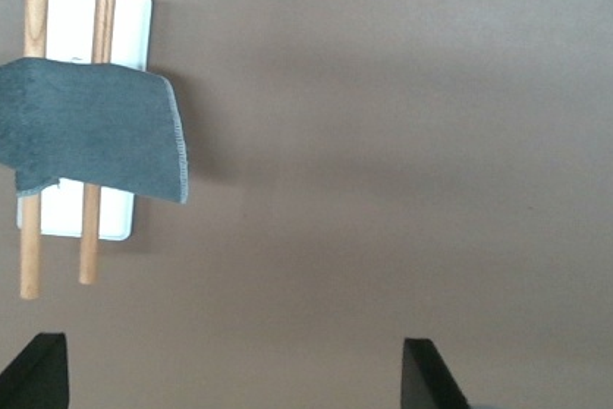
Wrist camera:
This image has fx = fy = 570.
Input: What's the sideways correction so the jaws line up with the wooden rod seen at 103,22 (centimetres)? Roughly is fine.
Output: left: 12 cm
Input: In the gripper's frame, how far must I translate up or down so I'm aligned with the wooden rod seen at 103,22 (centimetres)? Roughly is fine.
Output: up: 14 cm
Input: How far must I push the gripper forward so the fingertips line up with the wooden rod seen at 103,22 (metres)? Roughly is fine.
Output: 0.27 m
